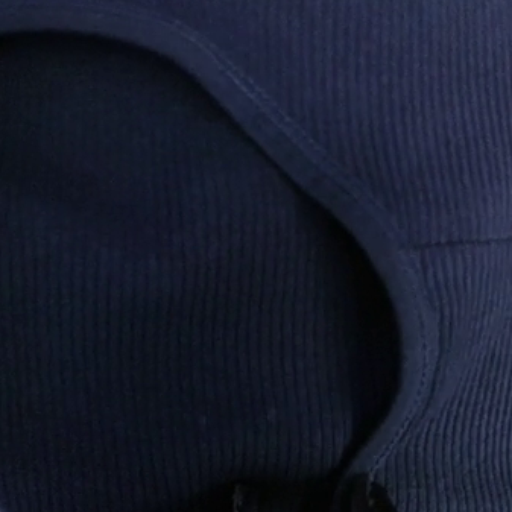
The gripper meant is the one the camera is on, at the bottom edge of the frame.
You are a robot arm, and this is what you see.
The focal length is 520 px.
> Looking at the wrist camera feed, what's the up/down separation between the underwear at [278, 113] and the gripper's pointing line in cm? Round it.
7 cm up
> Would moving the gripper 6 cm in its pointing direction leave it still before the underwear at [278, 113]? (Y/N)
N
